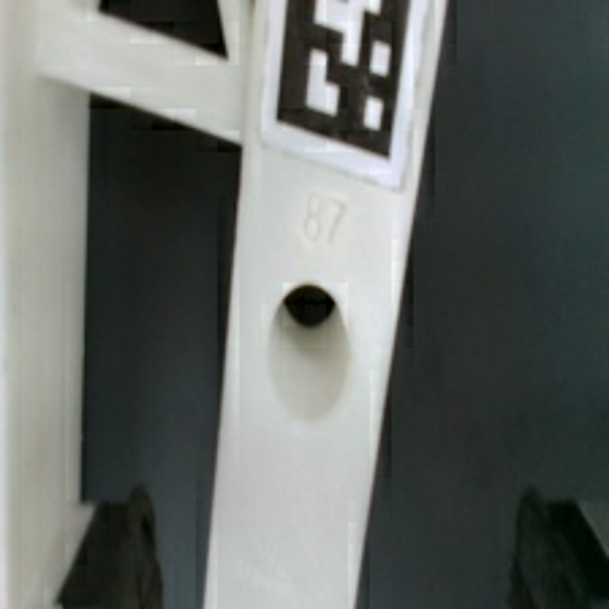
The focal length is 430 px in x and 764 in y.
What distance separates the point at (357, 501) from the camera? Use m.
I'd estimate 0.086 meters.
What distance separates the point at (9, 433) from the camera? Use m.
I'd estimate 0.082 meters.
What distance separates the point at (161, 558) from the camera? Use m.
I'd estimate 0.124 meters.
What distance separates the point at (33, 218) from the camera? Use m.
I'd estimate 0.084 meters.
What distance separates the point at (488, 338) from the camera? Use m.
I'd estimate 0.112 meters.
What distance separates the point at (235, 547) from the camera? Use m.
I'd estimate 0.089 meters.
